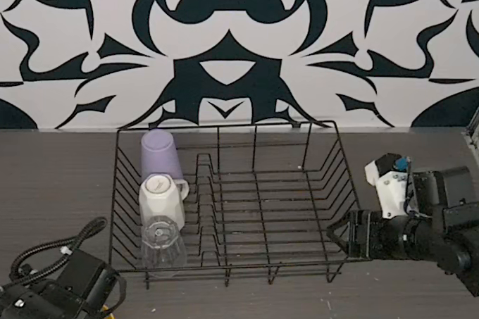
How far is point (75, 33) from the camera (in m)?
1.088
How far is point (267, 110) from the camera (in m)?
1.240
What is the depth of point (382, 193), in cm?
73.9
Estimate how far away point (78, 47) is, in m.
1.109
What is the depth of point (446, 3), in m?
1.039
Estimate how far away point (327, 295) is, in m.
0.977
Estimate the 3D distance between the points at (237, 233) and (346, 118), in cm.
42.5
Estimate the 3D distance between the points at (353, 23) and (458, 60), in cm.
25.8
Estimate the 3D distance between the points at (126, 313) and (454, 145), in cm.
83.9
